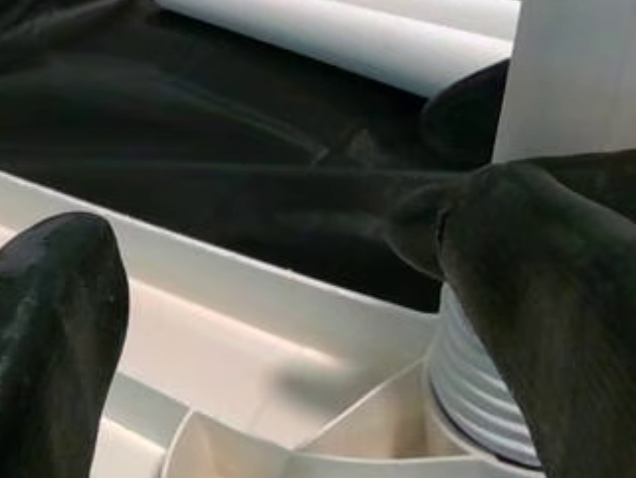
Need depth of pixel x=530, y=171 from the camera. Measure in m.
0.099 m.

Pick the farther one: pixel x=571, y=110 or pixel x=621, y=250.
Pixel x=571, y=110.

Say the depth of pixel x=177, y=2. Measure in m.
0.374 m.

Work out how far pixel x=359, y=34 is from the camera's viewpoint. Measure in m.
0.329 m.

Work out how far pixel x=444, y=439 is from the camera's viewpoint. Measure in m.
0.196 m.

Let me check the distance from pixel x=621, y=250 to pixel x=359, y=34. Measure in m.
0.266 m.

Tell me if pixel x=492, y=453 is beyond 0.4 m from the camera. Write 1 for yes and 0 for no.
0

